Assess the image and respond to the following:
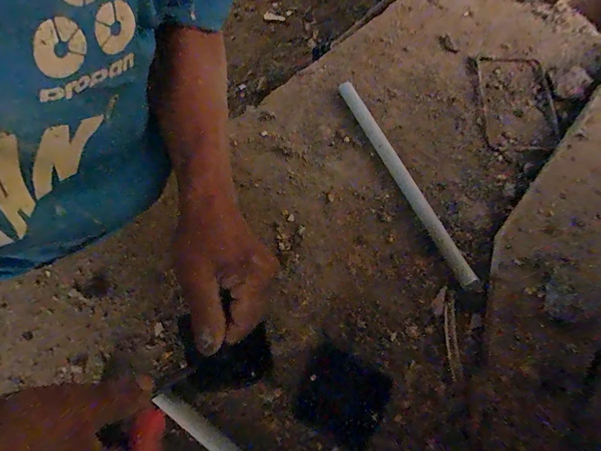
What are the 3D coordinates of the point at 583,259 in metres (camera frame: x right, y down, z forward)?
(0.301, 0.036, 0.355)

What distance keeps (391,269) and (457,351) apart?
10.4 centimetres

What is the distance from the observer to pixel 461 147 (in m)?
0.42

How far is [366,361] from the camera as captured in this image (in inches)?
13.39

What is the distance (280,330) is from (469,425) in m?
0.20

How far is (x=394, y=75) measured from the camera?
444mm

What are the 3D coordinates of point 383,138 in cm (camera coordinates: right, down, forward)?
(10.0, -10.5, 40.2)

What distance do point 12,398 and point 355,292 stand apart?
0.35 metres

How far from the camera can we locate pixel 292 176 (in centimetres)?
39.9

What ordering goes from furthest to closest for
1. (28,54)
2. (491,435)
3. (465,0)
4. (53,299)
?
(465,0) > (53,299) > (491,435) > (28,54)

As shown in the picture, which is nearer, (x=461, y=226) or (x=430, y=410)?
(x=430, y=410)

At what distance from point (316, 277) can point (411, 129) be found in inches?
8.93

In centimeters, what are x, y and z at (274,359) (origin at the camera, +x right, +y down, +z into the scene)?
(-2.7, 13.6, 33.7)

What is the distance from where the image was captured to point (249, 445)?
0.31 meters

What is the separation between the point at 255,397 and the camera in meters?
0.33

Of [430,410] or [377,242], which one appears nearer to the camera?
[430,410]

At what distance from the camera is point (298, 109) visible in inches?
16.86

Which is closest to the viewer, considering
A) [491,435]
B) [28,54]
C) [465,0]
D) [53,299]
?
[28,54]

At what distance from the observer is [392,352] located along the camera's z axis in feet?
1.12

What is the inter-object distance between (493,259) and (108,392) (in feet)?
1.37

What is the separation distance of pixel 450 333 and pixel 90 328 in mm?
371

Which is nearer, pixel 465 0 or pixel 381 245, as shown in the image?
pixel 381 245

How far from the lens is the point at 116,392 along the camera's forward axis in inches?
12.72
